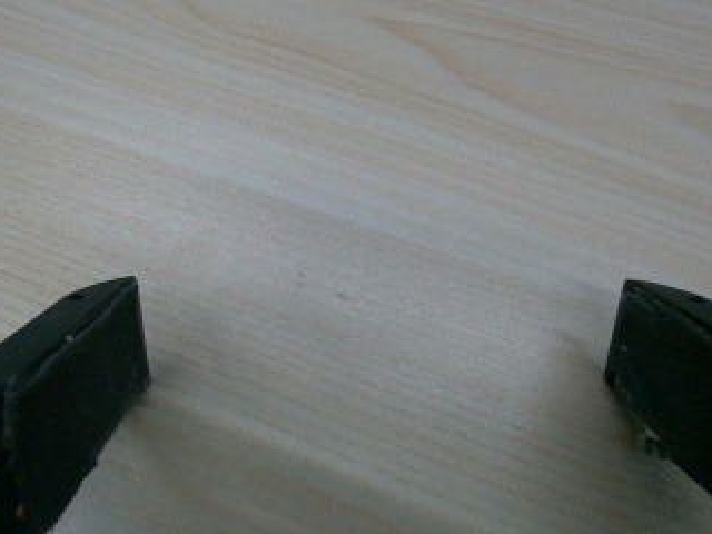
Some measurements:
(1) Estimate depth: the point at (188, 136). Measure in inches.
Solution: Estimated at 4.9in.
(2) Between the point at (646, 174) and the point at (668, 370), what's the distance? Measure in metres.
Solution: I'd say 0.069m.
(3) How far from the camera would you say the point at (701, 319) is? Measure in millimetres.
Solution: It's about 73mm away.
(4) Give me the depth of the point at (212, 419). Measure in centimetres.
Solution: Approximately 9.4cm.
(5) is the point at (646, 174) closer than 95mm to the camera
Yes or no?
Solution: no
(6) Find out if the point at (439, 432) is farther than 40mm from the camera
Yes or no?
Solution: yes
